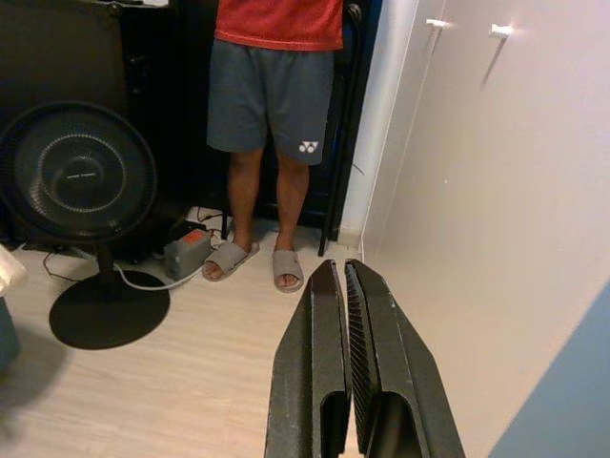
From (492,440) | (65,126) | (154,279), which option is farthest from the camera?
(154,279)

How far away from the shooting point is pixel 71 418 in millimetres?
902

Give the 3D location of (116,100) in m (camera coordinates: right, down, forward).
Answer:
(-0.523, -0.337, 1.057)

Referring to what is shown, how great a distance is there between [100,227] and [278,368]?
1.037m

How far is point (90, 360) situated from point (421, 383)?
1.186m

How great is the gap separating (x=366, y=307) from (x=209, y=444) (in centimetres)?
96.1

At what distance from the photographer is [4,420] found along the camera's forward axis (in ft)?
2.908

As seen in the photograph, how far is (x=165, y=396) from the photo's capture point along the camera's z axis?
96.7cm

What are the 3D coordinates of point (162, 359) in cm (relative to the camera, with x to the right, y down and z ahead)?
(-39.9, 37.6, 106.3)

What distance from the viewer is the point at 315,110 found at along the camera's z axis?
3.686ft

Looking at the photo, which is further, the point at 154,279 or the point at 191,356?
the point at 154,279

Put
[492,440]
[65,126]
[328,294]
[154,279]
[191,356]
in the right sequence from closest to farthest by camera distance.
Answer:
[328,294] → [492,440] → [65,126] → [191,356] → [154,279]

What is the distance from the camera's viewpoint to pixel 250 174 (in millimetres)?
1307

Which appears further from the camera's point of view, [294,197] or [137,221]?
[294,197]

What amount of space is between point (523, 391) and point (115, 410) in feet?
3.015

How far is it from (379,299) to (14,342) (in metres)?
1.134

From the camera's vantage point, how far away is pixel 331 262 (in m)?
0.106

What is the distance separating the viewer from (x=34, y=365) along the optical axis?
100.1 cm

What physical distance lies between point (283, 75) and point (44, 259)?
1.058 m

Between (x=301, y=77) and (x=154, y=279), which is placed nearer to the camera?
(x=301, y=77)

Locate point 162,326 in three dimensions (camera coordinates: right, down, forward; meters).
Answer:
(-0.435, 0.312, 1.161)

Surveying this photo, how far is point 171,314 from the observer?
1211 mm

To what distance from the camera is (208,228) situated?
1611mm
